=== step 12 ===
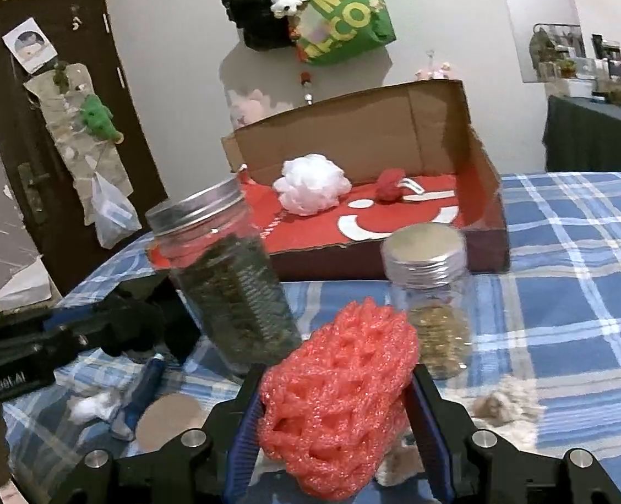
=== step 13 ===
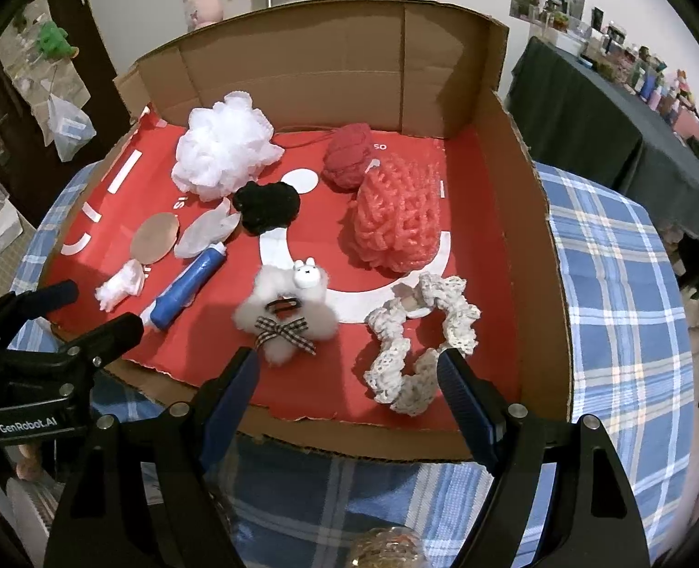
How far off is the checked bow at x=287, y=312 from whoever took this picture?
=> Depth: 159 millimeters.
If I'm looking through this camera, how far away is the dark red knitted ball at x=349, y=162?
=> About 199 millimeters.
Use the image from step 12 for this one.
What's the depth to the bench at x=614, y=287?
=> Around 171 millimeters.
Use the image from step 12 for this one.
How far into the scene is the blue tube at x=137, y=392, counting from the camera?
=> 215 millimeters or so.
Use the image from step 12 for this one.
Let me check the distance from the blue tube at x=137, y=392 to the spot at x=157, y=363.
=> Approximately 31 millimeters.
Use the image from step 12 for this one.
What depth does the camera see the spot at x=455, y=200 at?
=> Maybe 374 millimeters.
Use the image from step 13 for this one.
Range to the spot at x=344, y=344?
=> It's roughly 162 millimeters from the lens.
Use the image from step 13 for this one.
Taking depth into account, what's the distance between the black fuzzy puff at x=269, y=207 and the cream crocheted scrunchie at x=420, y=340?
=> approx 129 millimeters
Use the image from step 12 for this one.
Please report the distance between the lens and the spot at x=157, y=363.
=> Close to 241 millimeters.
